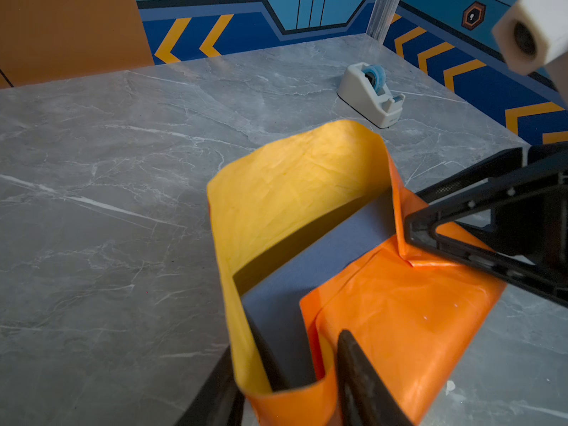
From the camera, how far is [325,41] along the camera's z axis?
0.578 meters

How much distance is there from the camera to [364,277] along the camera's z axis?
0.117 meters

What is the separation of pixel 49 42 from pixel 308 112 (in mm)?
396

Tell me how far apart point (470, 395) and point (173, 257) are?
11.72 inches

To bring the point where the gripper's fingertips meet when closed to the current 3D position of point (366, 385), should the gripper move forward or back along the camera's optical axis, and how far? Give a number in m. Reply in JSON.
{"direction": "back", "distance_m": 0.029}

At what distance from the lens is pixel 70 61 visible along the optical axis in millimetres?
389

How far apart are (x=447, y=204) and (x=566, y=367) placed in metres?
0.267

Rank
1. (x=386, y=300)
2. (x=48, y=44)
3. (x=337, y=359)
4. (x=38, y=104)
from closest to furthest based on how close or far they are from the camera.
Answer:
1. (x=337, y=359)
2. (x=386, y=300)
3. (x=38, y=104)
4. (x=48, y=44)

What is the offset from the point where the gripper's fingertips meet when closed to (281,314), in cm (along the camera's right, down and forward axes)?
(-0.5, -0.8, 0.7)

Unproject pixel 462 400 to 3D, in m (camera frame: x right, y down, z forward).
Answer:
(0.155, 0.152, 0.202)

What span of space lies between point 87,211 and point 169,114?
0.564 ft

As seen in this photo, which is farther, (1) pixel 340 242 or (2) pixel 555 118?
(2) pixel 555 118

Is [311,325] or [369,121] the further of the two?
[369,121]

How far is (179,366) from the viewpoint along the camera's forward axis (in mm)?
198

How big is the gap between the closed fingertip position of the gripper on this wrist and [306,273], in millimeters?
30

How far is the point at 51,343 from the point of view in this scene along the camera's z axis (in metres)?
0.199

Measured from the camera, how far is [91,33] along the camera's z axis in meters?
0.379

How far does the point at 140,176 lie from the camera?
0.295 metres

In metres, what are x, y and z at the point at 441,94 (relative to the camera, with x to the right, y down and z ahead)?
(0.341, -0.239, 0.496)

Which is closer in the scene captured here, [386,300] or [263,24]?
[386,300]

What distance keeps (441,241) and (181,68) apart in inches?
18.95

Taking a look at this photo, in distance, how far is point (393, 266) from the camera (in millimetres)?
122

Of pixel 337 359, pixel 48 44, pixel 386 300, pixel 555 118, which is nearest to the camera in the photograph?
pixel 337 359

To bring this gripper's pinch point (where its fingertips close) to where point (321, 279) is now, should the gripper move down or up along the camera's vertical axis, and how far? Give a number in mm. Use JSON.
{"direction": "up", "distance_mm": 19}

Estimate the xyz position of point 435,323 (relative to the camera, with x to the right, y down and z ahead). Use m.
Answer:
(0.068, 0.046, 0.105)

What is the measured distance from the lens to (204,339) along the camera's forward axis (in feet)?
0.686

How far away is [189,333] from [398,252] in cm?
18.2
